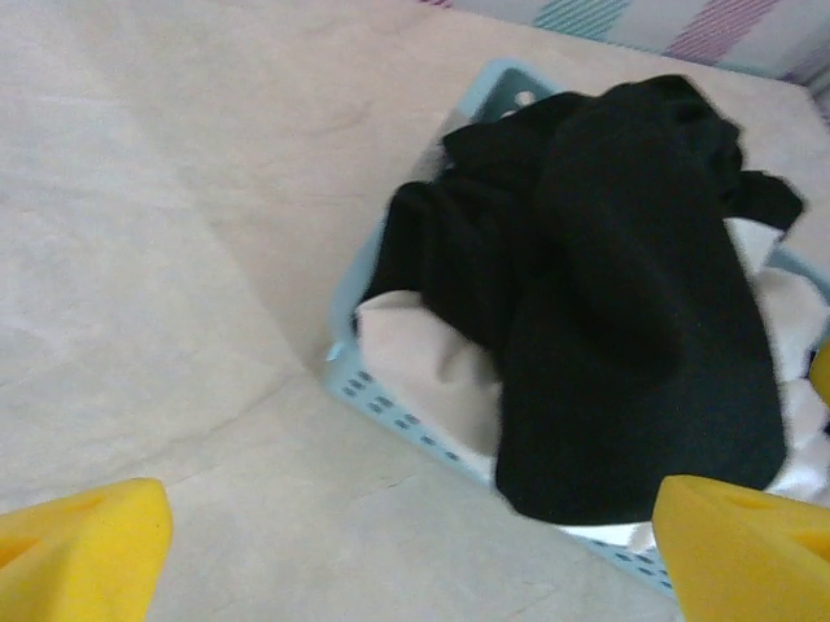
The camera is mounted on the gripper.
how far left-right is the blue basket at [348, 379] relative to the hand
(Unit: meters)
left 0.027
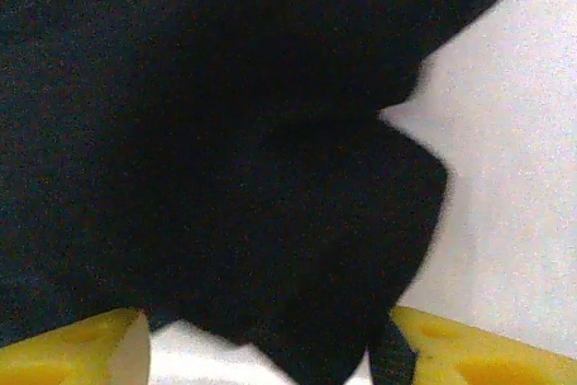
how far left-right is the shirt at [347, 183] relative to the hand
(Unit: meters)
right 0.018
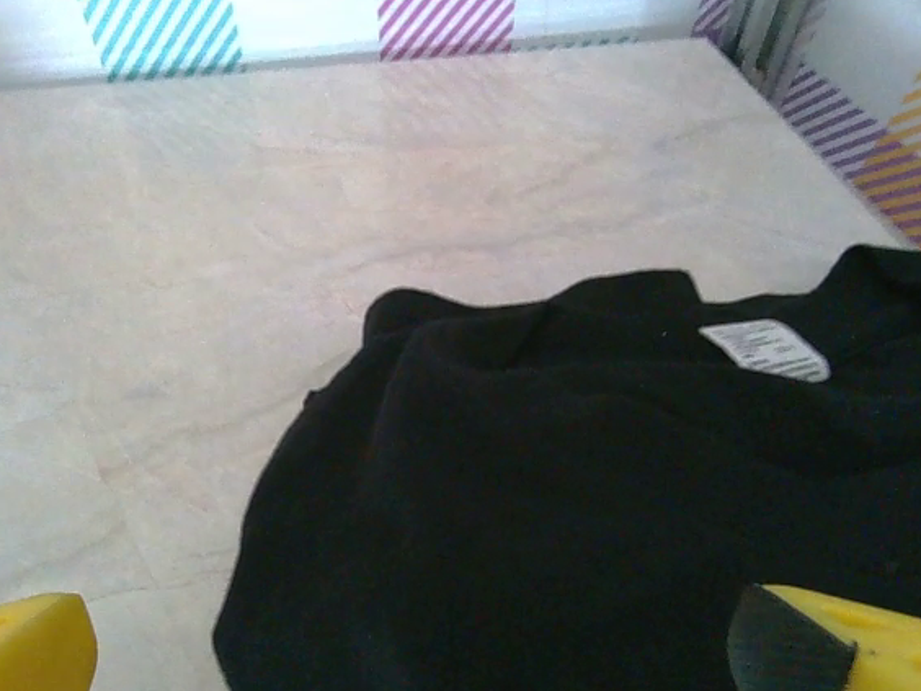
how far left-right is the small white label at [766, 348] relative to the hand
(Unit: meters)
right 0.107
